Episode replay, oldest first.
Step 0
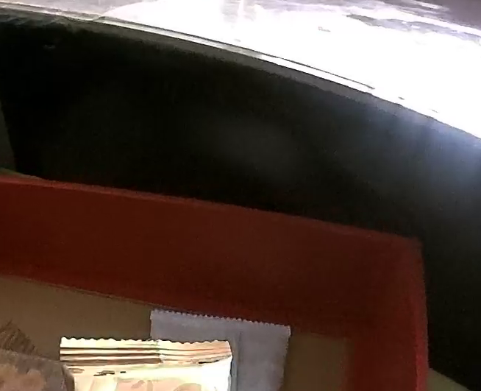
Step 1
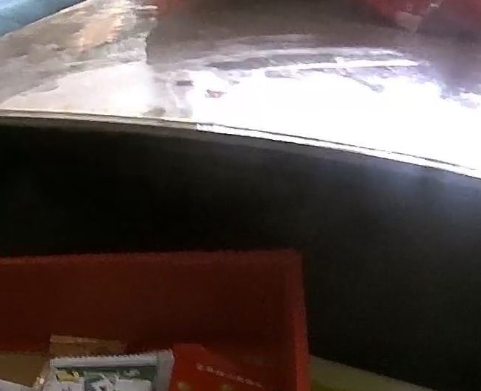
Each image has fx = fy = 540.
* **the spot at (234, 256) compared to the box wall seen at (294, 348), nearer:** The box wall seen at (294, 348).
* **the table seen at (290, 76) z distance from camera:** 30.6 centimetres.
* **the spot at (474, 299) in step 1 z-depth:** 24.6 centimetres.
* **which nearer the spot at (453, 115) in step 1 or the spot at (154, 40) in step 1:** The spot at (453, 115) in step 1.
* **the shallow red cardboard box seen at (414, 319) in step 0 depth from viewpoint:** 21.3 centimetres.
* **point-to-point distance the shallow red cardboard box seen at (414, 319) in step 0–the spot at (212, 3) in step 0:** 18.9 centimetres.
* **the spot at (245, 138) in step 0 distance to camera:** 26.8 centimetres.
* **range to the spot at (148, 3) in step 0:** 28.3 centimetres.
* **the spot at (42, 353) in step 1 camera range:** 31.2 centimetres.
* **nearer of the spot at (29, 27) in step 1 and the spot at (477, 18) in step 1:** The spot at (477, 18) in step 1.
